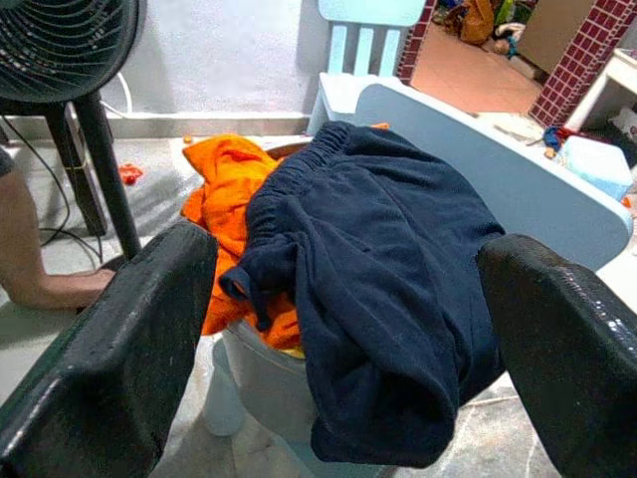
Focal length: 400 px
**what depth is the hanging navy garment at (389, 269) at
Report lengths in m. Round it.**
0.31 metres

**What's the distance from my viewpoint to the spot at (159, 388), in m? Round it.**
0.07 metres

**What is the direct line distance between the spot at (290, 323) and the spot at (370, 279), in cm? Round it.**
7 centimetres

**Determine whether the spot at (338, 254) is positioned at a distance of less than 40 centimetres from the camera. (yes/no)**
yes

